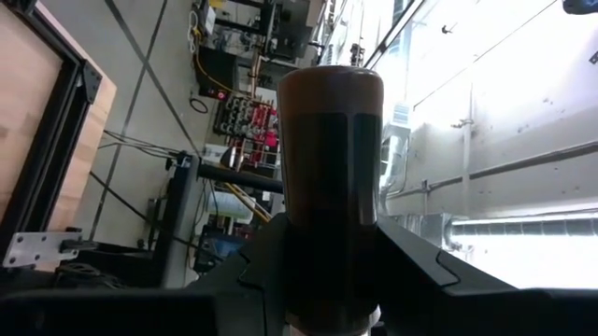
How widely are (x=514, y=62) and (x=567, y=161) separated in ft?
3.12

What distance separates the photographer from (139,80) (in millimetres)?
2765

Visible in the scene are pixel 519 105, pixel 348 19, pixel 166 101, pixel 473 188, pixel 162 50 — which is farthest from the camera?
pixel 348 19

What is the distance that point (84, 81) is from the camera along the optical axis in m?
0.53

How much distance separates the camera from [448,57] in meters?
3.19

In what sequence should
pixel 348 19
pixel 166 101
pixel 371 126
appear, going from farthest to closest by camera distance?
pixel 348 19 > pixel 166 101 > pixel 371 126

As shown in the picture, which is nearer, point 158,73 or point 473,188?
point 473,188

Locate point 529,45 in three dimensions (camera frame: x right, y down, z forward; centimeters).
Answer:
(168.5, -93.0, 221.5)

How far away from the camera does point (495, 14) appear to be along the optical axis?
2.60m

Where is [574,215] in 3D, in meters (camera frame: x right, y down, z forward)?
(1.353, 0.220, 1.487)

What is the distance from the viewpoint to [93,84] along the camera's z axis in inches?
21.88

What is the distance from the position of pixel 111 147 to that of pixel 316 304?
111.31 inches

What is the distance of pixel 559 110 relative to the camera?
1902 mm

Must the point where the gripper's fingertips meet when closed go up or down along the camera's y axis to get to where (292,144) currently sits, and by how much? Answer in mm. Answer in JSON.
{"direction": "up", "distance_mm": 27}

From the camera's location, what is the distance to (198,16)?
153.03 inches

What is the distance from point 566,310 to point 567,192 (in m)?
2.31

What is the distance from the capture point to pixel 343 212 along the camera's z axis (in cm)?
8.4

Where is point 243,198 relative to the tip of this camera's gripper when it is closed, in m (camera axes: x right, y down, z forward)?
(-0.238, 0.089, 1.079)

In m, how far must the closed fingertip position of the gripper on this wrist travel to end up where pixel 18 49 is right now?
0.53

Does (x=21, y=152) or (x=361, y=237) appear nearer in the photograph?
(x=361, y=237)

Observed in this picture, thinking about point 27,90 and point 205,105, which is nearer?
point 27,90

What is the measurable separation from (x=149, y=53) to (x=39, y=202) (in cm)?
280.6

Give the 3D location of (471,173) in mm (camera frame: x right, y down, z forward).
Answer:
(1434, 19, 2542)

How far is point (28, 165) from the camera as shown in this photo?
18.11 inches

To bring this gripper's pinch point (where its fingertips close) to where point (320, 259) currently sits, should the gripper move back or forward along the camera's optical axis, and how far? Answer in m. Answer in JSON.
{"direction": "back", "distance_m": 0.024}

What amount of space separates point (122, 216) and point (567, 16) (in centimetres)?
384.0

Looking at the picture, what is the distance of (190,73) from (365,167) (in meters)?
4.58
